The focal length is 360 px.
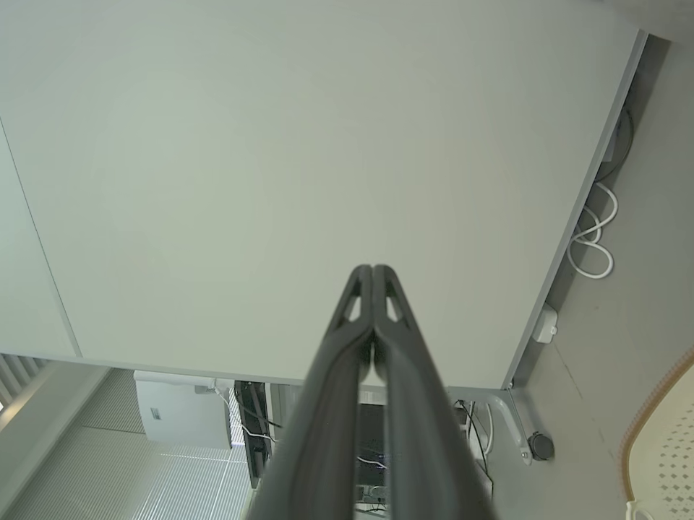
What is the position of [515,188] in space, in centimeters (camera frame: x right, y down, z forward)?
(34.0, -14.6, 68.4)

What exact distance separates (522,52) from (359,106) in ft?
0.963

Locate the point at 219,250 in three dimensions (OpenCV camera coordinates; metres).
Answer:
(-0.282, -0.022, 0.806)

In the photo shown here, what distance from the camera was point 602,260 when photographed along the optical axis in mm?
699

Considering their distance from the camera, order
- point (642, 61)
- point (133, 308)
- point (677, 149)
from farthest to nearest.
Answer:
1. point (133, 308)
2. point (642, 61)
3. point (677, 149)

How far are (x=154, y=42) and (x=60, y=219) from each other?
0.447 meters

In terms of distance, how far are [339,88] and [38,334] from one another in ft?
3.376

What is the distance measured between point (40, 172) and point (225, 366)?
1.986 feet

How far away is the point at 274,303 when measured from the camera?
86.8 cm

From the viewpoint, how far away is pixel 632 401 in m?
0.590

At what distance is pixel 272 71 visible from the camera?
2.021 ft

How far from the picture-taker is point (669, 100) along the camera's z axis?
21.74 inches

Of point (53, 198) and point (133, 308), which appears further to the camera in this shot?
point (133, 308)

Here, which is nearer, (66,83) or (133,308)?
(66,83)

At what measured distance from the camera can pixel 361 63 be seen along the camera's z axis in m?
0.598

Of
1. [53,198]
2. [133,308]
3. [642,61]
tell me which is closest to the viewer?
[642,61]

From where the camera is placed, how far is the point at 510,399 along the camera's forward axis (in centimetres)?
94.2

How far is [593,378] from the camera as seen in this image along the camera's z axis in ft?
2.295

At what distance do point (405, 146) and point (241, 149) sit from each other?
0.314m

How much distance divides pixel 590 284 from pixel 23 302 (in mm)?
1380

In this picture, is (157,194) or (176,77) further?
(157,194)

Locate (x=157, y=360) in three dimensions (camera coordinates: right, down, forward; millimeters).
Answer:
(-514, 272, 991)

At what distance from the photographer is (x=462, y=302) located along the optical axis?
833 millimetres
